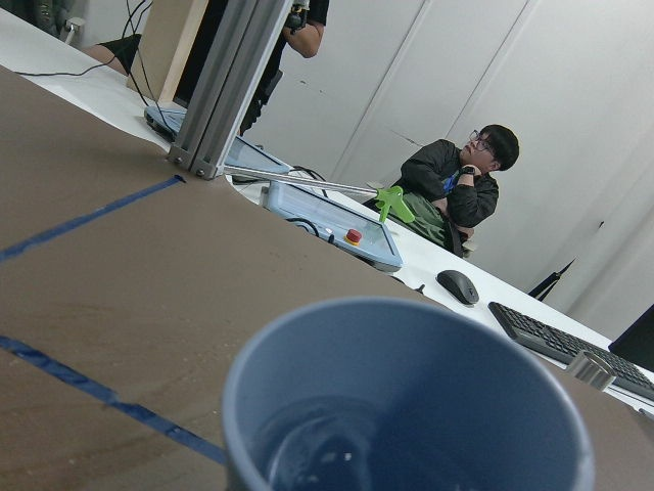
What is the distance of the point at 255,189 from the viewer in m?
1.021

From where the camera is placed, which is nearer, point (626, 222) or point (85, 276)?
point (85, 276)

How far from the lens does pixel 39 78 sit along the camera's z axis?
977 mm

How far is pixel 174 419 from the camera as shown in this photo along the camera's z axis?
0.279 m

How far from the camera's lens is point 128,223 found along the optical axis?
444mm

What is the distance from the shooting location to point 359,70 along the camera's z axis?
2.413 meters

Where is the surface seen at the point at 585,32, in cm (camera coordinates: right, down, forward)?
(122.0, -100.6, 223.7)

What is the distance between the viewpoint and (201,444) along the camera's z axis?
0.273 m

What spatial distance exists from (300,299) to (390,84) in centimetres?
215.3

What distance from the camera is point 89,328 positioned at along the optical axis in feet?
1.012

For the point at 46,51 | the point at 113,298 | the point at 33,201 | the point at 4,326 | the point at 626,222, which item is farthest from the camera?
the point at 626,222

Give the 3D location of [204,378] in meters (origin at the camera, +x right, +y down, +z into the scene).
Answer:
(-0.083, 0.091, 0.319)

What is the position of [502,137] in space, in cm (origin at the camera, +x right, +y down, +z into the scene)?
(78.8, -48.1, 214.0)

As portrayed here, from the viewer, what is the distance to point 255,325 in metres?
0.401

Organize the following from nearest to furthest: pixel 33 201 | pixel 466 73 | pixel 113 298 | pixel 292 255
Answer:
pixel 113 298 → pixel 33 201 → pixel 292 255 → pixel 466 73

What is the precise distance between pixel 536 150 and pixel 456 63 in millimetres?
609

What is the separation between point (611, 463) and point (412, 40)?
2.224 metres

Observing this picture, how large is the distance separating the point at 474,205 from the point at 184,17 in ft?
4.542

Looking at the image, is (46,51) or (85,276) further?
(46,51)

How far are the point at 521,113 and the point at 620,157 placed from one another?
1.806 ft

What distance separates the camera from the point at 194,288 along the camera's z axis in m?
0.405

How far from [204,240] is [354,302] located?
322 millimetres

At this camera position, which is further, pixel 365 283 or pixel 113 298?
pixel 365 283
